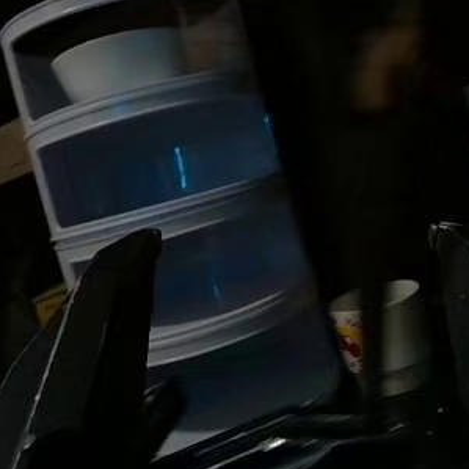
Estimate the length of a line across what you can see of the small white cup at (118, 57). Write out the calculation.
Actual size ≈ 5.3 cm
Endpoints: (112, 35), (127, 90)
Size in pixels = √((127 - 112)² + (90 - 35)²) = 57 px
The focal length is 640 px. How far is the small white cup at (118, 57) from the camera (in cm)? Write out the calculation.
Depth = focal length × actual size / size in pixels = 640 × 5.3 / 57 = 59.5 cm
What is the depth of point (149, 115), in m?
0.58
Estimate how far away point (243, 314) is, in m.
0.53
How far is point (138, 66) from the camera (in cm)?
58.7
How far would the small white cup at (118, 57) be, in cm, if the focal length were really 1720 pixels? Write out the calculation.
Depth = focal length × actual size / size in pixels = 1720 × 5.3 / 57 = 159.9 cm
